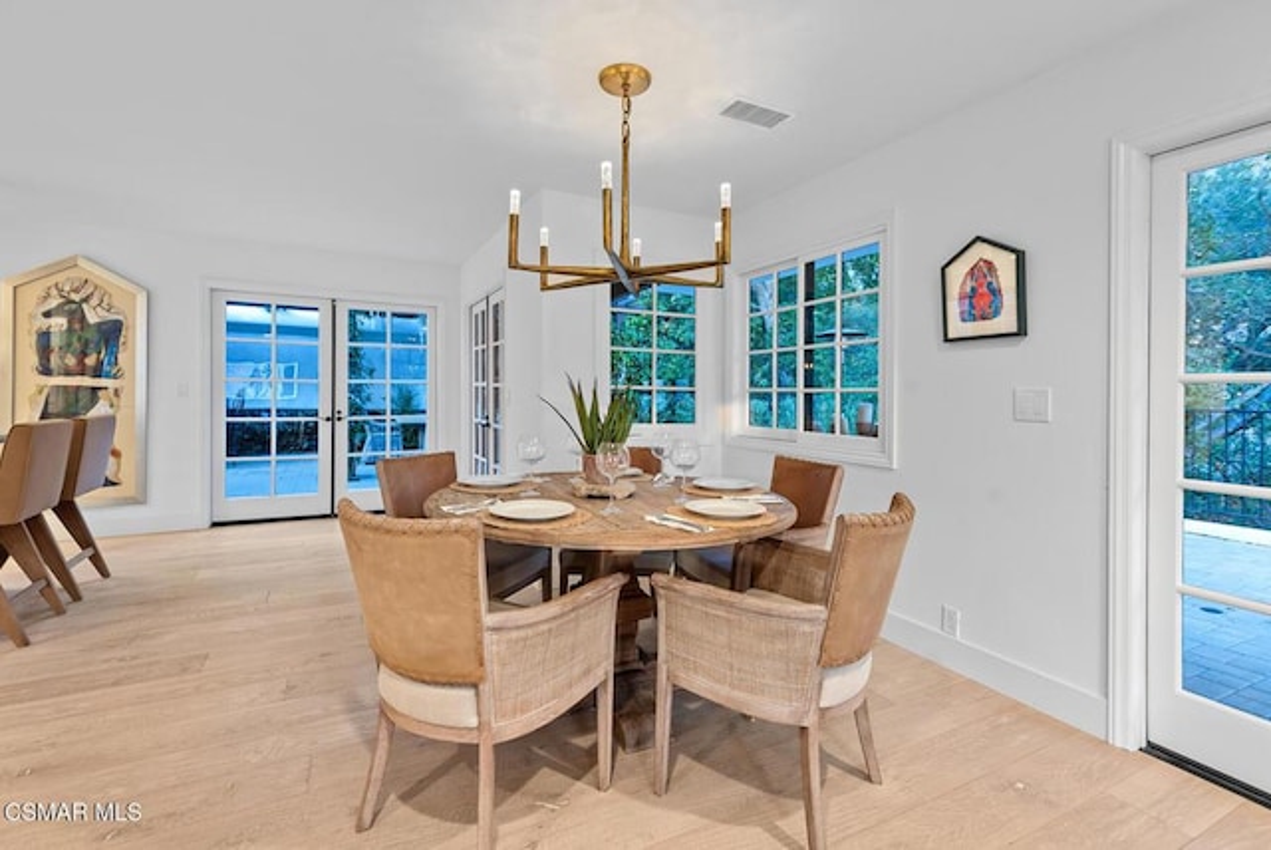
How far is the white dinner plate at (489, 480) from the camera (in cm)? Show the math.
Opposite edges: (457, 481), (522, 481)
Actual span ≈ 26.4 cm
Apparent span = 522 - 457 = 65 px
Focal length ≈ 610 px
Distance from the camera = focal length * actual span / apparent span = 610 * 26.4 / 65 = 247.8 cm
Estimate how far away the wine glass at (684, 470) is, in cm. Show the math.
Opposite edges: (694, 440), (680, 495)
Actual span ≈ 21.4 cm
Apparent span = sqrt((694 - 680)^2 + (495 - 440)^2) = 57 px
Distance from the camera = focal length * actual span / apparent span = 610 * 21.4 / 57 = 229.0 cm
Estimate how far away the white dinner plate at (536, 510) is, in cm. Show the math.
Opposite edges: (487, 512), (575, 508)
Actual span ≈ 27.1 cm
Apparent span = sqrt((575 - 487)^2 + (512 - 508)^2) = 88 px
Distance from the camera = focal length * actual span / apparent span = 610 * 27.1 / 88 = 187.9 cm
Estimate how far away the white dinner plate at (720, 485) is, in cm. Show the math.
Opposite edges: (693, 485), (756, 485)
Actual span ≈ 24.7 cm
Apparent span = 756 - 693 = 63 px
Distance from the camera = focal length * actual span / apparent span = 610 * 24.7 / 63 = 239.2 cm
